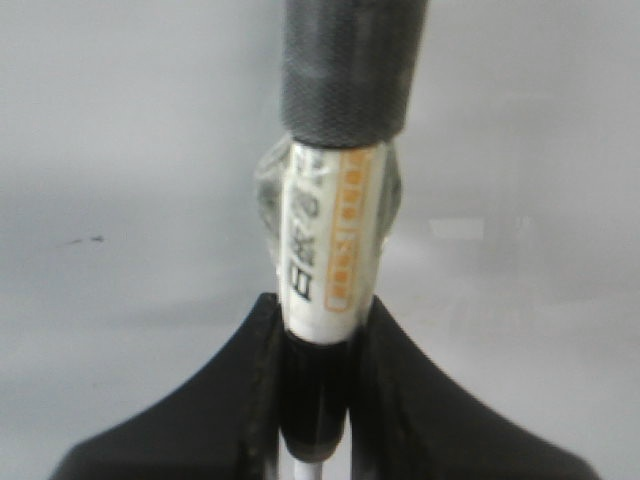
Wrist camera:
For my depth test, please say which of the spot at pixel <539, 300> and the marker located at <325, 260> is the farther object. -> I'd go with the spot at pixel <539, 300>.
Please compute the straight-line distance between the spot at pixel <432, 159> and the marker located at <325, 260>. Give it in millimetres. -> That's roughly 41 millimetres.
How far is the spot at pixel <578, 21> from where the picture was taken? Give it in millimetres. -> Its depth is about 101 millimetres.
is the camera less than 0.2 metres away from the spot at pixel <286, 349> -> yes
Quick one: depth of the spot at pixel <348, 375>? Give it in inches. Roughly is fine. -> I'd say 4 inches.
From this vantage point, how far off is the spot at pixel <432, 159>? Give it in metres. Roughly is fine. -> Approximately 0.12 metres.
